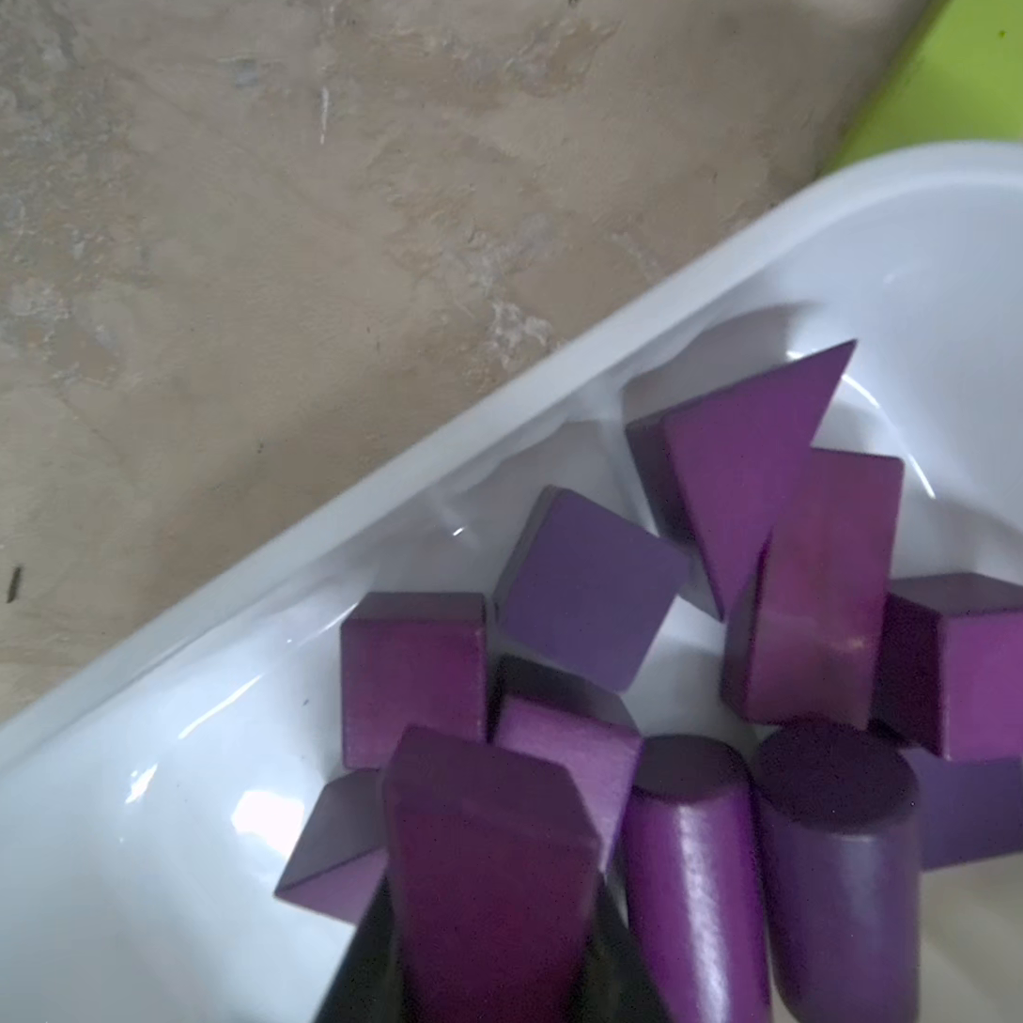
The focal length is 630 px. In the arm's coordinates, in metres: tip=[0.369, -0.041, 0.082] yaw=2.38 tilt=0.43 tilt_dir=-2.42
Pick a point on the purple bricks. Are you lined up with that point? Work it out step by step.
Purple bricks: at (821, 598)
Where the gripper would land: (492, 876)
Offset right in the picture ≈ 0.074 m
Offset up in the picture ≈ 0.032 m
Picture right, in the arm's axes = (cos(yaw), sin(yaw)) = (cos(2.38), sin(2.38)) = (-0.724, 0.690)
Picture up, in the arm's axes = (-sin(yaw), cos(yaw)) = (-0.690, -0.724)
Move = offset right × picture right + offset up × picture up = 0.074 × (-0.724, 0.690) + 0.032 × (-0.690, -0.724) = (-0.076, 0.028) m
Goal = tip + move = (0.369, -0.041) + (-0.076, 0.028) = (0.293, -0.013) m
Distance to move = √((-0.076)² + 0.028²) = 0.081 m
Lined up (within 0.02 m)? 0.081 ≥ 0.02, so no
